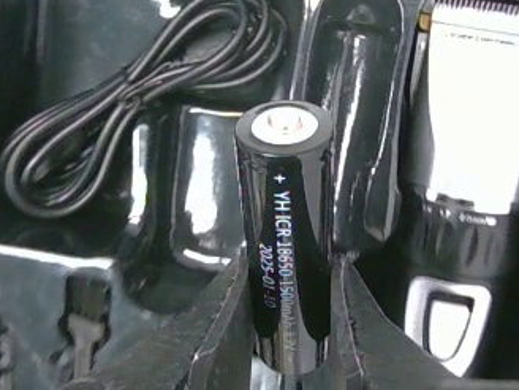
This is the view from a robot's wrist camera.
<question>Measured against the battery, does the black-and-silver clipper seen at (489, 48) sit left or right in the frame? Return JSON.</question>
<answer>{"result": "right"}</answer>
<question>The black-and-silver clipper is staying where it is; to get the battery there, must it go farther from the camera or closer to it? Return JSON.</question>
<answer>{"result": "farther"}</answer>
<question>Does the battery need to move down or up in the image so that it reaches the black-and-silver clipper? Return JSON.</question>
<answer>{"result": "up"}</answer>
